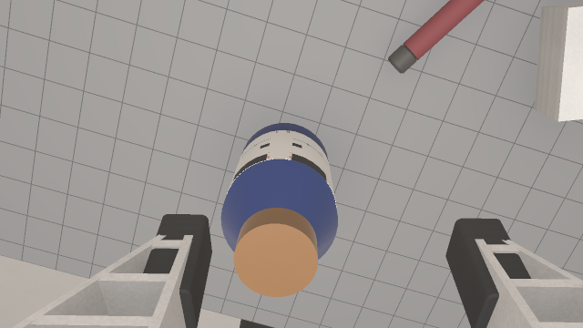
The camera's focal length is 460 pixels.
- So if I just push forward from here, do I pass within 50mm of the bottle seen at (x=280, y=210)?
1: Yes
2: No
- 1
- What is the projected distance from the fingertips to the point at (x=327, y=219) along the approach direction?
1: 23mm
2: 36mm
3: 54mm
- 3
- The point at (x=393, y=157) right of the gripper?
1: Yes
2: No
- 1
